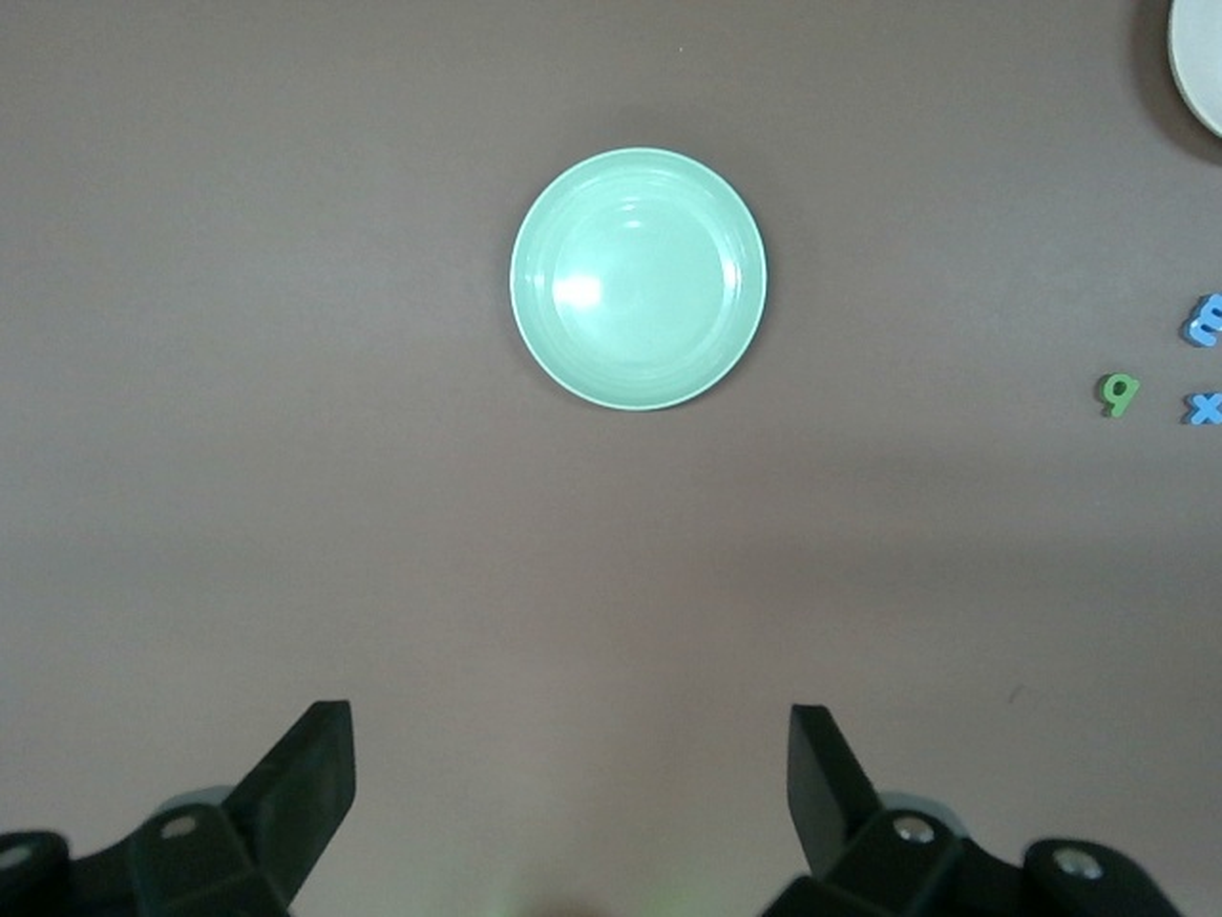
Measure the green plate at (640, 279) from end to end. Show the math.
Physical size ≈ 20.1 cm
Endpoints: (637, 148), (637, 409)
Size in pixels = 409 − 148 = 261 px
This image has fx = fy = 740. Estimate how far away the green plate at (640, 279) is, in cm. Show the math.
Distance from the camera = focal length × physical size / size in pixels = 740 × 20.1 / 261 = 57.0 cm
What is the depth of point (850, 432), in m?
0.610
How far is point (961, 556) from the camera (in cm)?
62.0
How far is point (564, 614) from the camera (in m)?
0.647
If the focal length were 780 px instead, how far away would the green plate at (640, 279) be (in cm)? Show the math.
Distance from the camera = focal length × physical size / size in pixels = 780 × 20.1 / 261 = 60.1 cm
